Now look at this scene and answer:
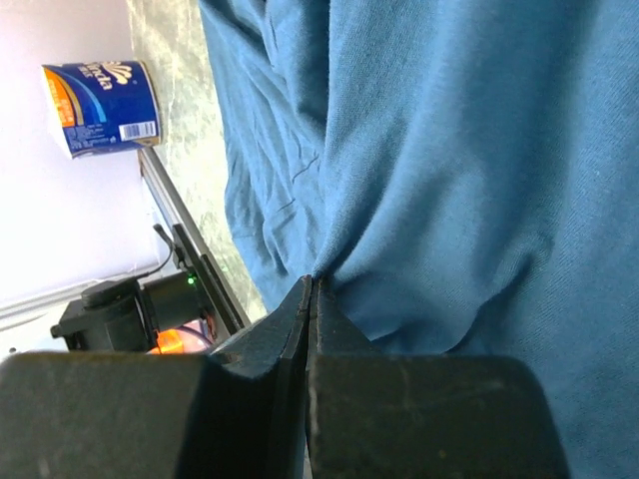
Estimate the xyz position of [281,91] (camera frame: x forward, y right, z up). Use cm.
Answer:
(19.1, -2.2, 7.1)

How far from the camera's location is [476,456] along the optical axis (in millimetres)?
29

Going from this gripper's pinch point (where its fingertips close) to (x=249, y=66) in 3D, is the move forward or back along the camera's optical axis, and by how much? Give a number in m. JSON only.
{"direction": "forward", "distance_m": 0.051}

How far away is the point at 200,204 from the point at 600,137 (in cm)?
38.7

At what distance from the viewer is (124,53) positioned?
0.523m

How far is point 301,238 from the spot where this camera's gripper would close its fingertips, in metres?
0.069

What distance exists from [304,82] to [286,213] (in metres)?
0.097

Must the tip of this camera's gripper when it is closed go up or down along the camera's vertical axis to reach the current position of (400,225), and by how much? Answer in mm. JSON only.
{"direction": "up", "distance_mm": 22}

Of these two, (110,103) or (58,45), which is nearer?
(110,103)

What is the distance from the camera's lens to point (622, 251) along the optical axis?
0.286 feet

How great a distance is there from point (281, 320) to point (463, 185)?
5.9 centimetres

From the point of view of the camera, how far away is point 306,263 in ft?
0.686

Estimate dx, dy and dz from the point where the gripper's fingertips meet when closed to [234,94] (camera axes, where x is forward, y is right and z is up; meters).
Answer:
(0.102, -0.055, 0.111)

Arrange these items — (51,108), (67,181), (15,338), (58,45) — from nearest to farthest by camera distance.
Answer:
(15,338)
(51,108)
(58,45)
(67,181)

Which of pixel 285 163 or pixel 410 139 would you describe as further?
pixel 285 163

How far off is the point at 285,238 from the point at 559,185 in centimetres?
15.6

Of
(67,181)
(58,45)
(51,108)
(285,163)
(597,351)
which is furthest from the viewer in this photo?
(67,181)

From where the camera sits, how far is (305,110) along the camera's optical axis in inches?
5.62

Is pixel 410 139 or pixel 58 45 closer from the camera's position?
pixel 410 139

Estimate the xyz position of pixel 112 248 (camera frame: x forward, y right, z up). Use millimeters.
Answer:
(745, -410, -21)

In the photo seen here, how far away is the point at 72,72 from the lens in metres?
0.421

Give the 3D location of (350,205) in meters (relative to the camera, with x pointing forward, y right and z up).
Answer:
(0.125, 0.008, 0.010)

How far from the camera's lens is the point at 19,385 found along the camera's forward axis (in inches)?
1.27

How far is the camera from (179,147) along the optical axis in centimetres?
42.8

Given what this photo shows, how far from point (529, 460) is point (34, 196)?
29.42 inches

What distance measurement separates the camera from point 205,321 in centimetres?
48.2

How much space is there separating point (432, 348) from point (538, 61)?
9.3cm
